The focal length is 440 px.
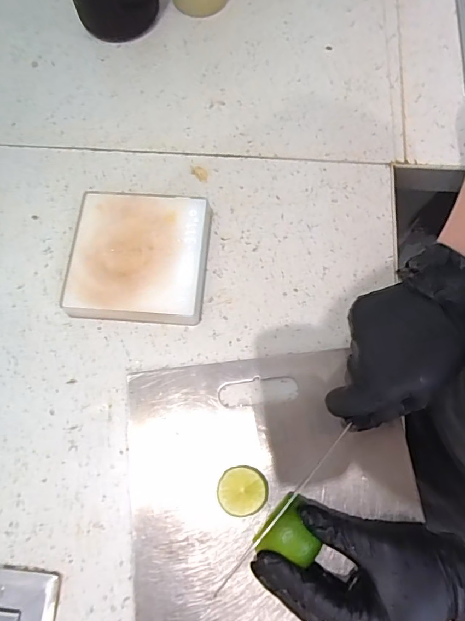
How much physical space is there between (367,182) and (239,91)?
0.574 feet

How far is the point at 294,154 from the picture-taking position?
0.462 metres

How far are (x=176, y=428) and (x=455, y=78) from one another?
1.571 feet

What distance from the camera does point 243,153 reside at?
465 mm

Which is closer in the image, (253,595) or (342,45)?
(253,595)

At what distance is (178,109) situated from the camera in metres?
0.481

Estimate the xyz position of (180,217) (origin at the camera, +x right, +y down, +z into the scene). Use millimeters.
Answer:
(-49, -88, 416)

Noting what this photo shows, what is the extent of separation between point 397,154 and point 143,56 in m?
0.306

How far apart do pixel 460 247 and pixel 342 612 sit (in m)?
0.240

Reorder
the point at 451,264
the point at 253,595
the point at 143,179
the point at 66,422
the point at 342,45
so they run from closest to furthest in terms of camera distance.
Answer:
the point at 451,264 → the point at 253,595 → the point at 66,422 → the point at 143,179 → the point at 342,45

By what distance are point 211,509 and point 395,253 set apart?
0.285 m

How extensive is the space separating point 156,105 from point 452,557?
19.28 inches

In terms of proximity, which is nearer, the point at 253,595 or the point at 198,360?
the point at 253,595

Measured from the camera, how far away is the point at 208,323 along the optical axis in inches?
15.94

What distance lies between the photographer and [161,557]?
0.339 m

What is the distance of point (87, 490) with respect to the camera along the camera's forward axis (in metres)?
0.359

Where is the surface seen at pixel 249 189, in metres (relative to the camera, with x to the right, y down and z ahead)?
(0.017, -0.124, 0.450)

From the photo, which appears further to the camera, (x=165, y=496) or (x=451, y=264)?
(x=165, y=496)

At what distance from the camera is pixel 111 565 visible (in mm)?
341

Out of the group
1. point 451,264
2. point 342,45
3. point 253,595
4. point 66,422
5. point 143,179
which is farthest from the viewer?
point 342,45

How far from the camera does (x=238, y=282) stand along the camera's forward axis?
418 mm

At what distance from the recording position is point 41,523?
352 mm

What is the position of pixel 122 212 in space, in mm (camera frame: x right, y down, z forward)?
(-105, -93, 418)
